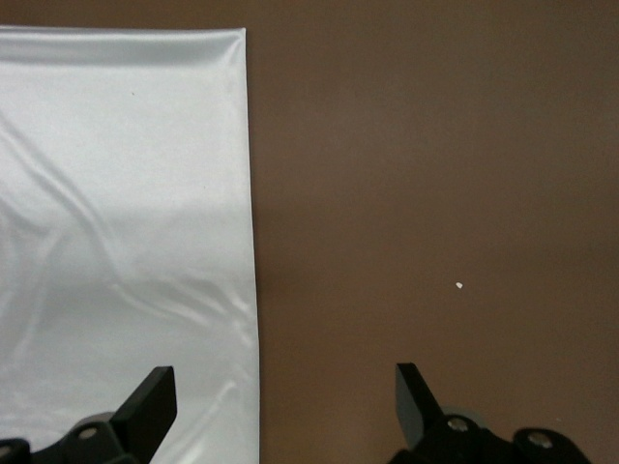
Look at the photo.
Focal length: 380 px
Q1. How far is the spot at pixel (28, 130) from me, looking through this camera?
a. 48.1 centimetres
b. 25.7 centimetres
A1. a.

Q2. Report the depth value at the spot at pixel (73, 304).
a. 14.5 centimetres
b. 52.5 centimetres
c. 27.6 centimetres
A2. b.

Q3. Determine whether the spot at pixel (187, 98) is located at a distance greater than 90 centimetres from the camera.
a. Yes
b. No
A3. b.

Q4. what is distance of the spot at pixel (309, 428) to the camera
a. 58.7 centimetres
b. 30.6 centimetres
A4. a.

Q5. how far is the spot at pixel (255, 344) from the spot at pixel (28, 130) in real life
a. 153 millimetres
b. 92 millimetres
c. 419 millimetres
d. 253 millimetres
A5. c.

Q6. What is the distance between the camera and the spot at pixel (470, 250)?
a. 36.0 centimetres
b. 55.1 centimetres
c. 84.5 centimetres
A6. b.

